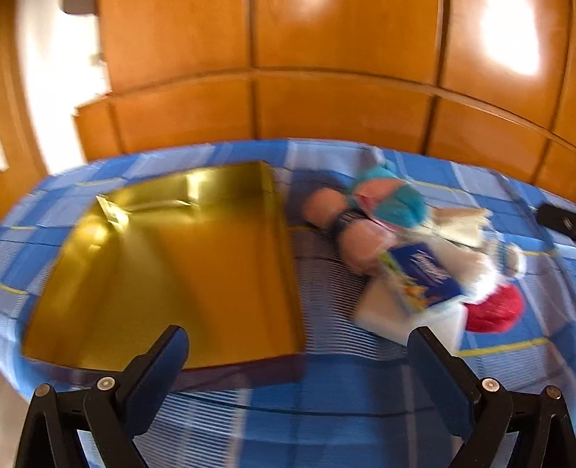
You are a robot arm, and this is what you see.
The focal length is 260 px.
Of the spot at (309, 256) and the blue label at pixel (422, 276), the camera is farther from the spot at (309, 256).
The Euclidean distance from the gold open box at pixel (180, 263) to the blue label at pixel (422, 276) measures 24.7 centimeters.
The distance from the camera to the gold open box at pixel (180, 263) comes out to 27.9 centimeters.
